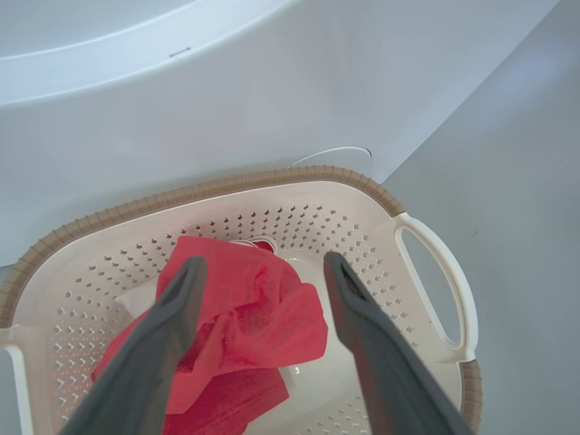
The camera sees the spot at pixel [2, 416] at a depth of 23 cm.
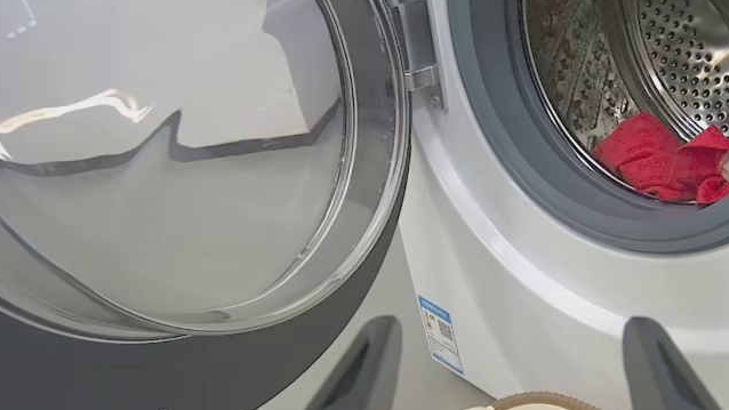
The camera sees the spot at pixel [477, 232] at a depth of 53 cm.
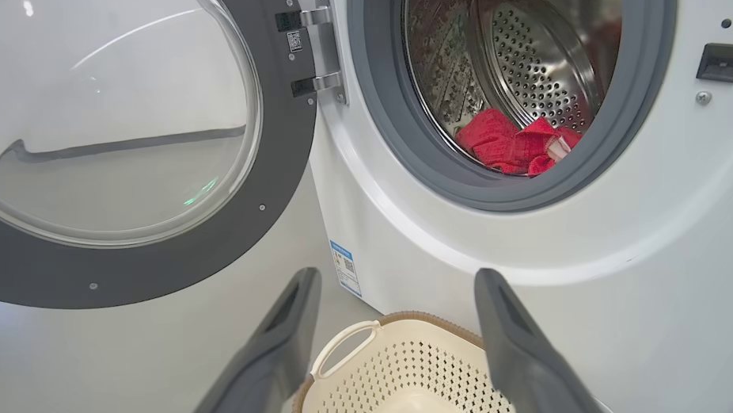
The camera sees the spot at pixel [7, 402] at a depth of 57 cm.
